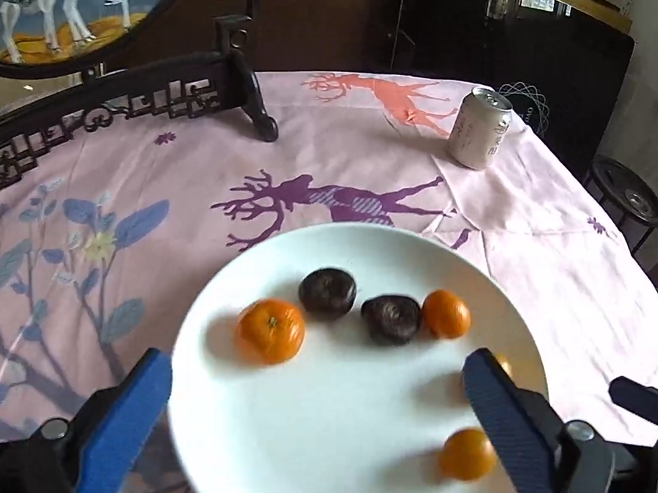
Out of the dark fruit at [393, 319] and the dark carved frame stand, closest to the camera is the dark fruit.
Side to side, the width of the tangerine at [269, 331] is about 4.3 cm.
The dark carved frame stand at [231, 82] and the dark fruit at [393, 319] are 34.3 cm apart.
